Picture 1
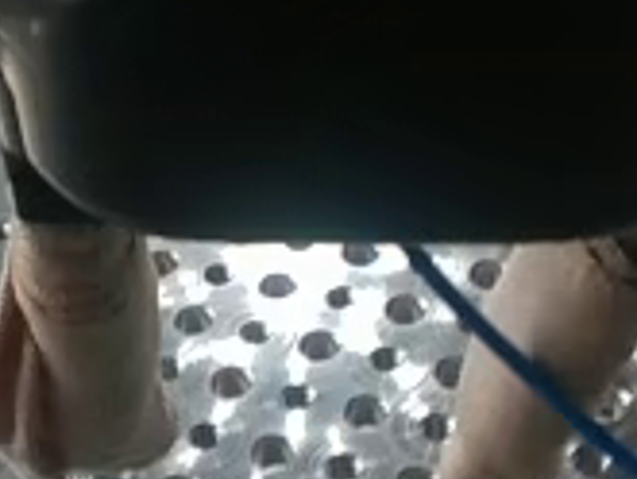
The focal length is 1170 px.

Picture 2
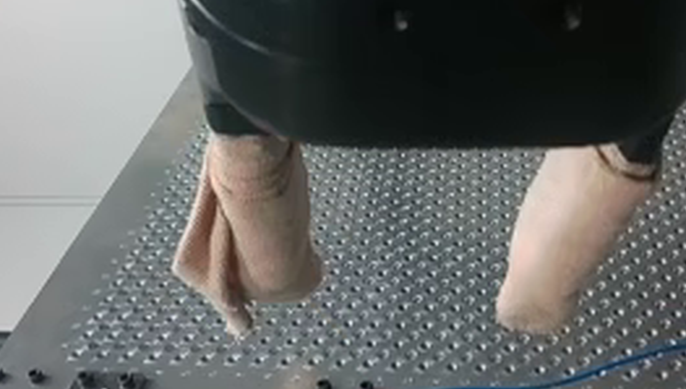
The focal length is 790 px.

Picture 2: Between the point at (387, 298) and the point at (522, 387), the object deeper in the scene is the point at (387, 298).
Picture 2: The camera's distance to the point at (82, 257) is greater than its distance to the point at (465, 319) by 11.2 centimeters.
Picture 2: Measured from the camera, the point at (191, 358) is 58.2 centimeters away.
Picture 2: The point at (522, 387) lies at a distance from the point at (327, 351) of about 14.2 centimeters.
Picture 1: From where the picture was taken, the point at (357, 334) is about 24.1 centimeters away.
